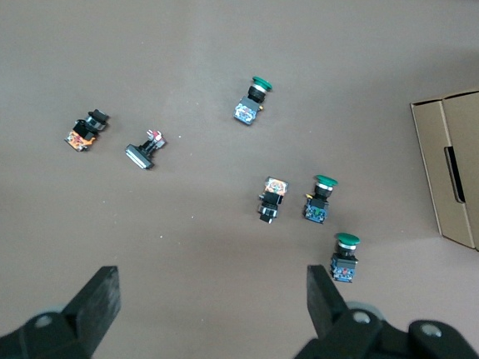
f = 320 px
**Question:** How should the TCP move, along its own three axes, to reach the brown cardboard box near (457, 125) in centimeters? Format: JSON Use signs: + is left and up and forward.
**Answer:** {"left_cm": -32.9, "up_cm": 7.5, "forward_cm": 29.5}

